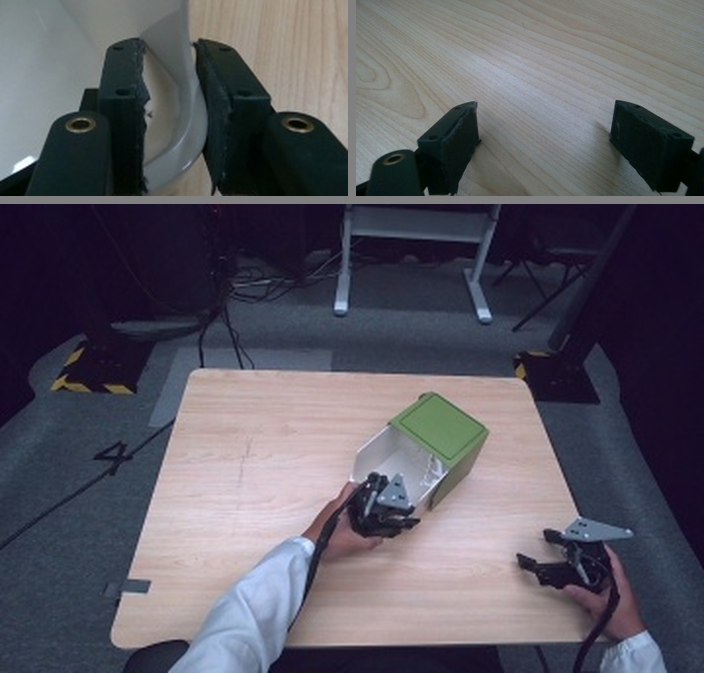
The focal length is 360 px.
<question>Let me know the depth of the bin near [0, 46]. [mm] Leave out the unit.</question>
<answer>178</answer>
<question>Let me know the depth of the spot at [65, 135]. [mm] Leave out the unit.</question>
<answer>71</answer>
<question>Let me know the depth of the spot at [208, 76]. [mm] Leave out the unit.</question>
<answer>97</answer>
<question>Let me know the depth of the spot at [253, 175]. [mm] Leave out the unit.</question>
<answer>87</answer>
